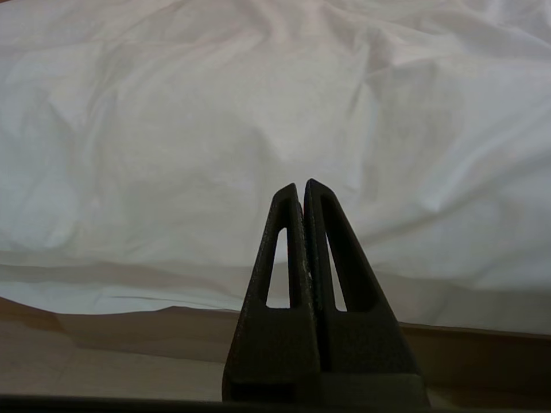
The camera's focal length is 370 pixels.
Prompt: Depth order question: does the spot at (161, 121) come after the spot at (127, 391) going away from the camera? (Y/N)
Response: N.

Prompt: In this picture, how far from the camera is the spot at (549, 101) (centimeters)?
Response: Approx. 31.2 cm.

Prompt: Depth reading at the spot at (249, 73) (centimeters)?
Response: Approx. 35.5 cm.

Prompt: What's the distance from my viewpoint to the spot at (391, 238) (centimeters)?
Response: Approx. 31.4 cm.

